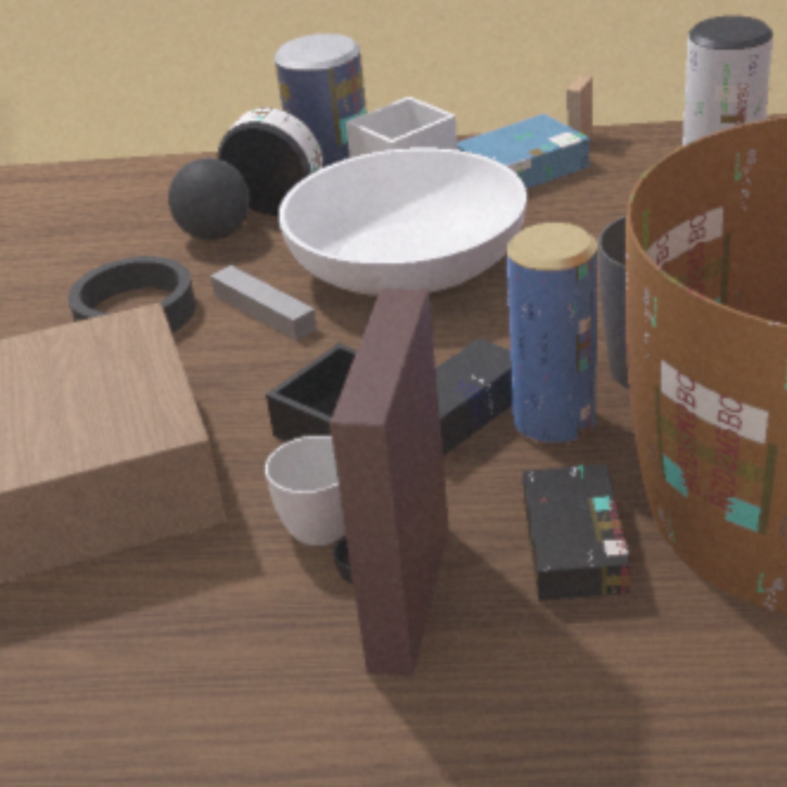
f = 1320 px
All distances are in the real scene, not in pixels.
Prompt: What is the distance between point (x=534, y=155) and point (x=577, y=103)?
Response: 7.9cm

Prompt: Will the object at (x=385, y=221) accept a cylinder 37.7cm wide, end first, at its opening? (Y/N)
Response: N

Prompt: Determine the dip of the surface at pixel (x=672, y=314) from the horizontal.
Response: 90°

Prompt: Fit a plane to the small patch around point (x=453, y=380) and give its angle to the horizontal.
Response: 0°

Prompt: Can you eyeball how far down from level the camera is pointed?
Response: 35°

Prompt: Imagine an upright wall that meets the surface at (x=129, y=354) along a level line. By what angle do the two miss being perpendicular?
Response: 0°

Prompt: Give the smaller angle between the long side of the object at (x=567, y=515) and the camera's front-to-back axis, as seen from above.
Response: 3°

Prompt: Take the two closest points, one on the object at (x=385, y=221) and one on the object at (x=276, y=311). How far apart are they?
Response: 2.4cm

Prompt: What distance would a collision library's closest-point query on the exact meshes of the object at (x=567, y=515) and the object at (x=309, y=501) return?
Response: 9.8cm

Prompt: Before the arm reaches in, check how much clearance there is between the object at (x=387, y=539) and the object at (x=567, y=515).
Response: 4.6cm

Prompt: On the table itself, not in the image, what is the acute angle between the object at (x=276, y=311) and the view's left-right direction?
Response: 47°

